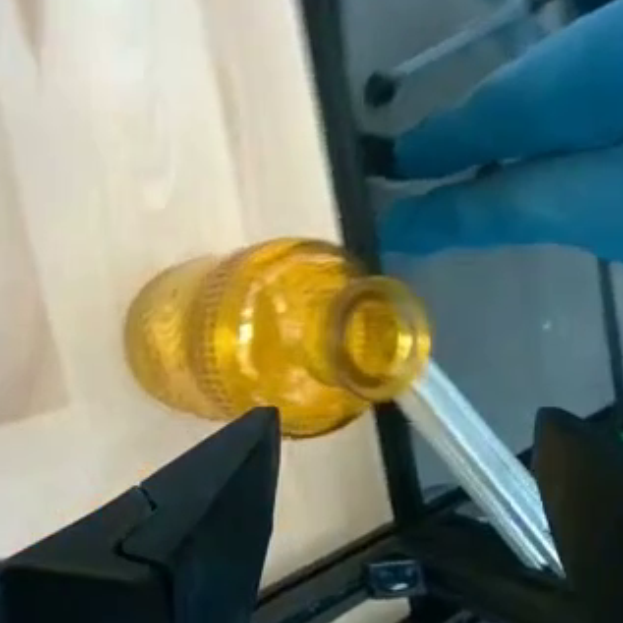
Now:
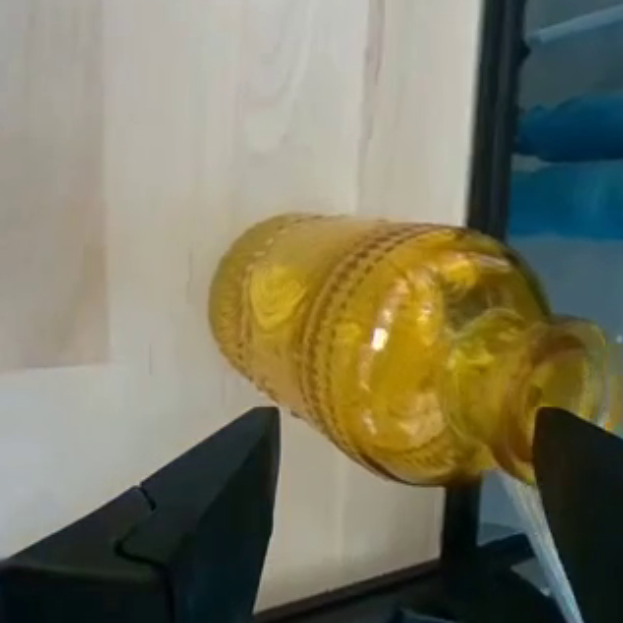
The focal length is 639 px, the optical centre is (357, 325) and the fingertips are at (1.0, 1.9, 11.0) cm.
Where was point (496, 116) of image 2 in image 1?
[344, 145]
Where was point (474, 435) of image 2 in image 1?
[332, 383]
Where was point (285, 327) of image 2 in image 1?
[181, 347]
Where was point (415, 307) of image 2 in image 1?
[270, 302]
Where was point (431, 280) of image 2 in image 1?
[276, 278]
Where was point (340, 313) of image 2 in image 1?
[214, 322]
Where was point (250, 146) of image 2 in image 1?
[149, 209]
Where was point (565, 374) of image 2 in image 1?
[376, 321]
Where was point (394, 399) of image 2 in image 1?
[274, 378]
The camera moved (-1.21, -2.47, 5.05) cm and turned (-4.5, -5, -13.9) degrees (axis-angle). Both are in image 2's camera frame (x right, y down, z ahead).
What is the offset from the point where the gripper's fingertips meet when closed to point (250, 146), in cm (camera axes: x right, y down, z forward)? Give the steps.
In image 1: (149, 209)
Lens distortion: small
Corrected for the turn = (149, 209) rotated by (4.5, 5, 13.9) degrees = (245, 120)
Shift in y = 120 - 146 = -26 px
Pixels from centre = 120 - 325 = -205 px
Depth = (focal length · move down - pixels from centre · move ahead) / shift = (639 · (-2.47) - (-205) · 5.05) / (-26) = (-1578.33 - (-1035.25)) / (-26) = -543.08 / (-26) = 20.9 cm
Right of the camera = (x - centre x) · depth / focal length = (250 - 357) · 20.9 / 639 = -3.5 cm
Down from the camera = (y - centre y) · depth / focal length = (146 - 325) · 20.9 / 639 = -5.9 cm
Offset = (right, down, depth) - fingertips = (-3.5, -5.9, 20.9) - (1.0, 1.9, 11.0) = (-4.5, -7.8, 9.9) cm
If I closed now, would that point be between the fingertips? no
